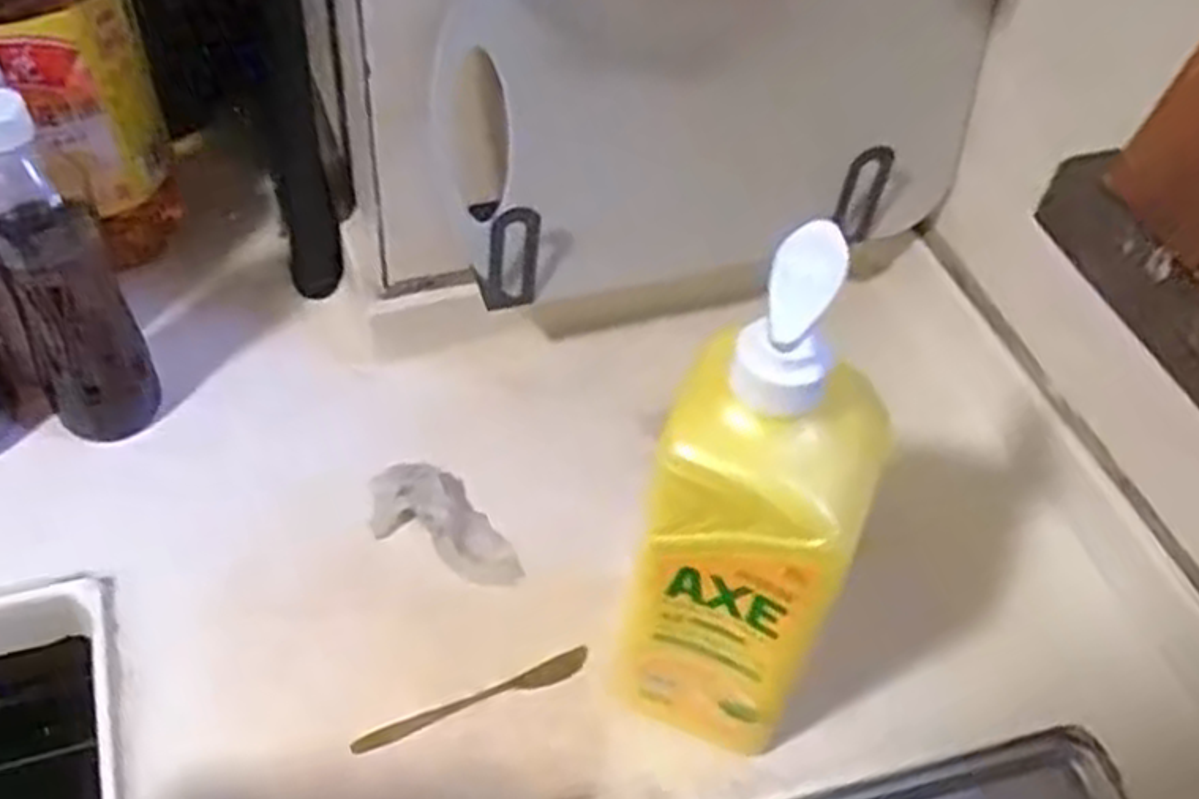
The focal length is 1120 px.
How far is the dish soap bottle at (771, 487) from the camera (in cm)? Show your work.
Opposite edges: (838, 225), (650, 718)
Actual span across the view ≈ 22.8 cm
Span in pixels = sqrt((838 - 650)^2 + (718 - 225)^2) = 528 px
Distance = focal length * actual span / span in pixels = 1120 * 22.8 / 528 = 48.4 cm
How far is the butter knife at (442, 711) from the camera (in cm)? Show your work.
Opposite edges: (351, 753), (587, 657)
Actual span across the view ≈ 13.5 cm
Span in pixels = sqrt((587 - 351)^2 + (753 - 657)^2) = 255 px
Distance = focal length * actual span / span in pixels = 1120 * 13.5 / 255 = 59.3 cm
